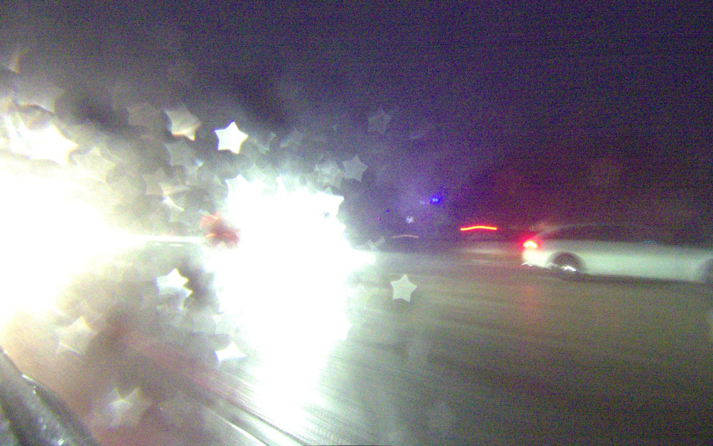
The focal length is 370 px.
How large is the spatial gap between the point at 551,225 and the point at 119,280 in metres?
12.3

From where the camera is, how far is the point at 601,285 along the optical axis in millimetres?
8643

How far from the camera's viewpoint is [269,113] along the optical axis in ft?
4.95

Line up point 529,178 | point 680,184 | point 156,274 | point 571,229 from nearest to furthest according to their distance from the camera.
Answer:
point 571,229 < point 156,274 < point 680,184 < point 529,178

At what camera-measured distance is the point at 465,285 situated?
1110cm

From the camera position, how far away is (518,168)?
180 ft

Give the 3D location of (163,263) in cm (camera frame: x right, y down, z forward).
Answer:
(-831, 178, 1638)

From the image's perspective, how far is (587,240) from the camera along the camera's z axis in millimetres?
9368

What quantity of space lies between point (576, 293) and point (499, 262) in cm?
301

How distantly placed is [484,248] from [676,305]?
15.7 ft

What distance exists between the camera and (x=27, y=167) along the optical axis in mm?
3478

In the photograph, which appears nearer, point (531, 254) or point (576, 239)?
point (576, 239)

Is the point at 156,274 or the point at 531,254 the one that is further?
the point at 156,274

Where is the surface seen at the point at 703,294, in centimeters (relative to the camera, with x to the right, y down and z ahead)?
(691, 138, 727)

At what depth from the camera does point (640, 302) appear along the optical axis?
686cm

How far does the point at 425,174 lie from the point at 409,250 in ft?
198

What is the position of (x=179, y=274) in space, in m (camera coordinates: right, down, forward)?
(-5.71, 1.69, 12.32)

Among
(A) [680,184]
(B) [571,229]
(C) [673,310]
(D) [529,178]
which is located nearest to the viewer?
(C) [673,310]

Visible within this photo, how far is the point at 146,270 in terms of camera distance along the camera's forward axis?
13.7 metres

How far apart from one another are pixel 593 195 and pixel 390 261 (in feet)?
132

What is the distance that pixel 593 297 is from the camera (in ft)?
23.8

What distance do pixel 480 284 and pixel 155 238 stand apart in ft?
113
